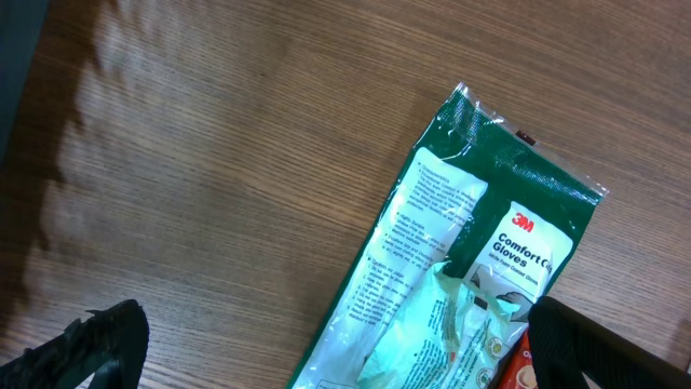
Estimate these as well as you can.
sensor-to-spot at x=292, y=187 distance:
22.7 cm
the spot at x=391, y=196 z distance from camera:
22.3 cm
the spot at x=532, y=41 depth estimate:
24.6 cm
the spot at x=387, y=298 z distance from camera:
22.1 cm
the spot at x=391, y=196 to the spot at x=528, y=290 dist:
11.5 cm
lens-to-spot at x=528, y=290 distance:
23.7 cm
3D dist the spot at x=292, y=187 to the spot at x=387, y=298:
9.3 cm
